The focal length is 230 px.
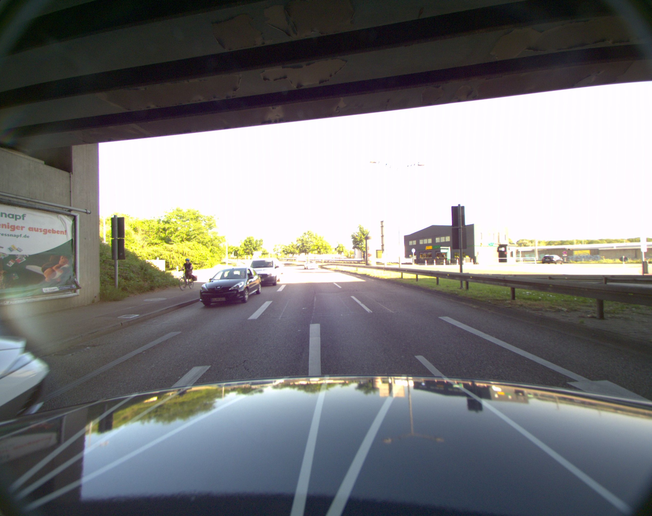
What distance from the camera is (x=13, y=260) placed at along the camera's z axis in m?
6.07

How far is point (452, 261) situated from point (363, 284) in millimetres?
33860

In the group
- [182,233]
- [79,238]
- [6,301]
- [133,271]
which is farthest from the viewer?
[182,233]

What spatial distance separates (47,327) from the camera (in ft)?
19.0

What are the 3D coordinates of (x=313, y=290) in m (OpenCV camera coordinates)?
(-0.78, 1.65, 12.78)

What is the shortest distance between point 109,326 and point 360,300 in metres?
7.74

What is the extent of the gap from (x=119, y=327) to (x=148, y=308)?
2.45 m

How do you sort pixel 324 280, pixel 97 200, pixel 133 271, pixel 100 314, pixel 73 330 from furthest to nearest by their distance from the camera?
pixel 324 280 → pixel 133 271 → pixel 97 200 → pixel 100 314 → pixel 73 330

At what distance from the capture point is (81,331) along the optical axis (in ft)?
18.3

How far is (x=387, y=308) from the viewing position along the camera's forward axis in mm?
7566

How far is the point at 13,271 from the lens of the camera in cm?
607

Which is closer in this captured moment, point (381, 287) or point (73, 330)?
point (73, 330)

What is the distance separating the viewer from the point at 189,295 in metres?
11.2

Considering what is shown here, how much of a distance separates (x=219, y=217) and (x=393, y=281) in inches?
2124

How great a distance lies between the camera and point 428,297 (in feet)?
30.4

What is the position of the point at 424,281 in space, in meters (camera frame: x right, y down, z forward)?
(5.77, 1.25, 13.55)

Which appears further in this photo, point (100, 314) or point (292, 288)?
point (292, 288)

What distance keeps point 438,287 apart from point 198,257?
45.7 m

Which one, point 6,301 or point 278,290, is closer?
point 6,301

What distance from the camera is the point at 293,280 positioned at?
65.4 feet

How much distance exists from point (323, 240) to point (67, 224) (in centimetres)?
4422

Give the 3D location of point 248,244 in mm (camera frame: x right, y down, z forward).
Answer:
(-20192, -4095, 58426)

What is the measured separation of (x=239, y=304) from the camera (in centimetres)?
948
